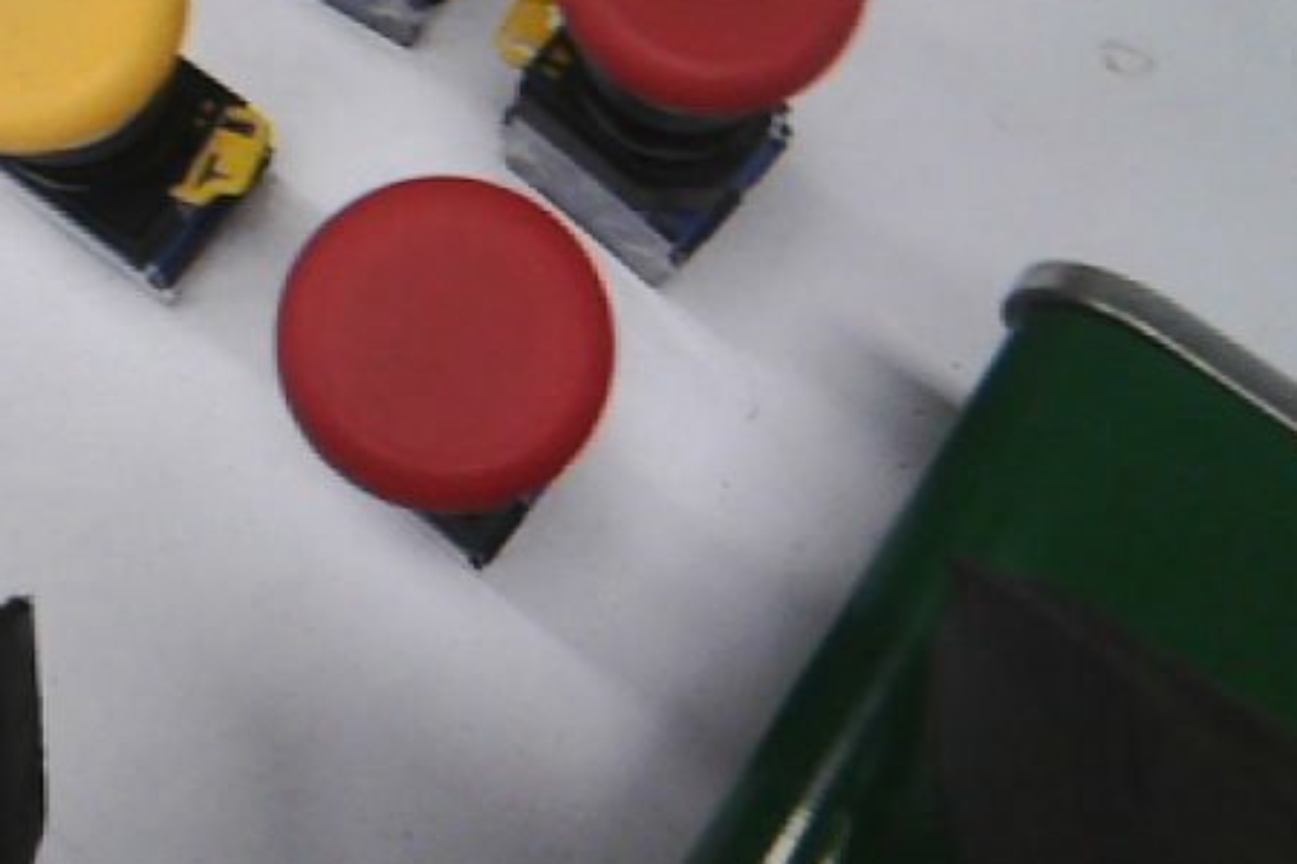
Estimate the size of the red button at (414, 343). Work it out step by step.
Real span ≈ 3.8 cm
Endpoints: (278, 343), (613, 343)
Span in pixels = 613 − 278 = 335 px
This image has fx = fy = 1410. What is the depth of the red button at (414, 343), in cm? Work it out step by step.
Distance = focal length × real span / span in pixels = 1410 × 3.8 / 335 = 16.0 cm
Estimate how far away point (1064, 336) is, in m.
0.170
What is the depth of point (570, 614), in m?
0.226
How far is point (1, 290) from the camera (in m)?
0.235
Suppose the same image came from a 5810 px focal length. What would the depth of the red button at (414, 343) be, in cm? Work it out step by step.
Distance = focal length × real span / span in pixels = 5810 × 3.8 / 335 = 65.9 cm
